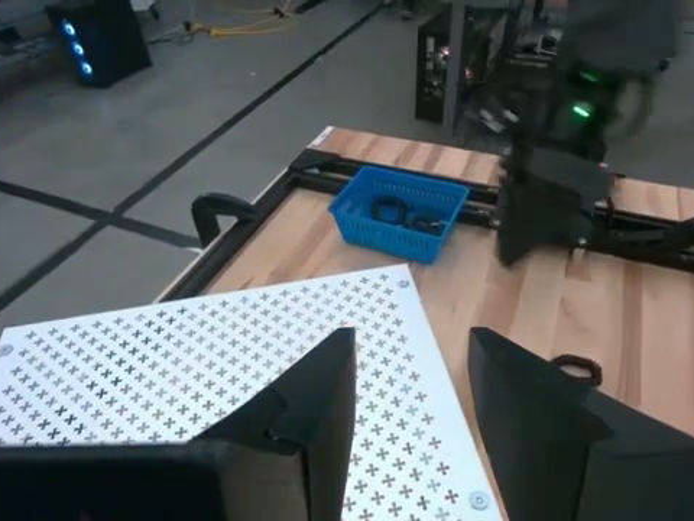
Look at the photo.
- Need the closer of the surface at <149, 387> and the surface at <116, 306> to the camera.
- The surface at <149, 387>.
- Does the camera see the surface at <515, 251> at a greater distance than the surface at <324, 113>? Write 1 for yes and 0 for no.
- 0
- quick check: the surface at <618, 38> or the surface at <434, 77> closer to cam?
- The surface at <618, 38>.
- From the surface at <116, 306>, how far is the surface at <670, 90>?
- 3.26 metres.
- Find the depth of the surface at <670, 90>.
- 2.75 metres.
